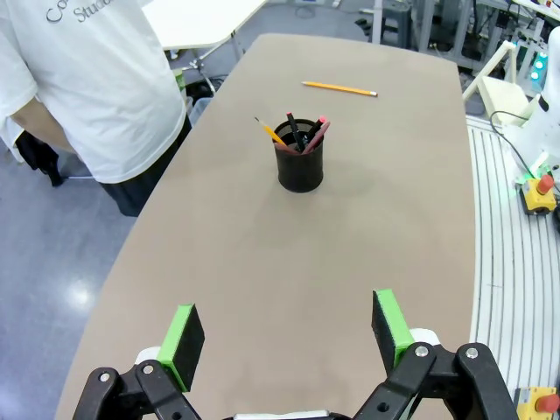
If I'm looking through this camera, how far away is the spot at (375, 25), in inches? Approximately 82.7in
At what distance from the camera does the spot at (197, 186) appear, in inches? Approximately 23.2in
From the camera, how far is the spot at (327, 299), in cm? Approximately 45.7cm
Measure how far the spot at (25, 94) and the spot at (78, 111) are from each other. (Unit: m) Approximately 0.135m
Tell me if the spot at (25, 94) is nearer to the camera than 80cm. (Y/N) Y
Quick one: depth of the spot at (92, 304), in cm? Approximately 145.7cm
